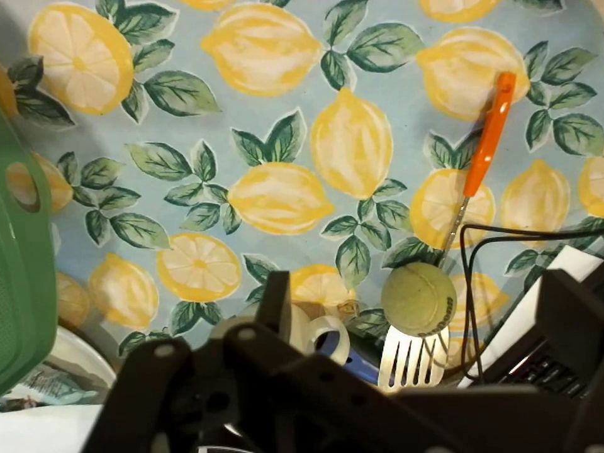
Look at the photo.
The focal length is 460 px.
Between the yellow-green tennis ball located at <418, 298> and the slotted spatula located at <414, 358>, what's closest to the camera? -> the yellow-green tennis ball
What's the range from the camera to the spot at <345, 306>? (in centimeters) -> 44.9 centimeters
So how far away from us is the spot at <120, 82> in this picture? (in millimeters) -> 372 millimeters
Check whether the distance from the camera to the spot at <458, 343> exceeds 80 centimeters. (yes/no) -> no
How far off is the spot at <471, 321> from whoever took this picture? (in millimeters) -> 454 millimeters
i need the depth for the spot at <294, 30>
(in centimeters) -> 35.2 centimeters
